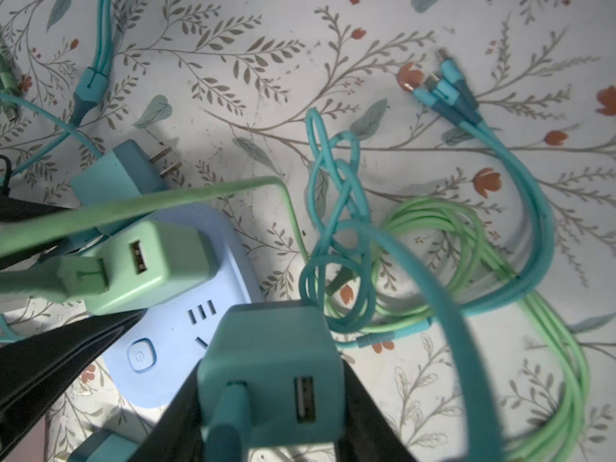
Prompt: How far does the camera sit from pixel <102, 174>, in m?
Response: 0.142

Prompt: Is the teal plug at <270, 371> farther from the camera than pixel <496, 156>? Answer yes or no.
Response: No

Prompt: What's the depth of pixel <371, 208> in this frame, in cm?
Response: 16.7

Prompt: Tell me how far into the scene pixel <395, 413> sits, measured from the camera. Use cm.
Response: 16.5

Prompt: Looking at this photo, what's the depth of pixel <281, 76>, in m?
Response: 0.171

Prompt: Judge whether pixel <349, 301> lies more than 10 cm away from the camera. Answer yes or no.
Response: Yes

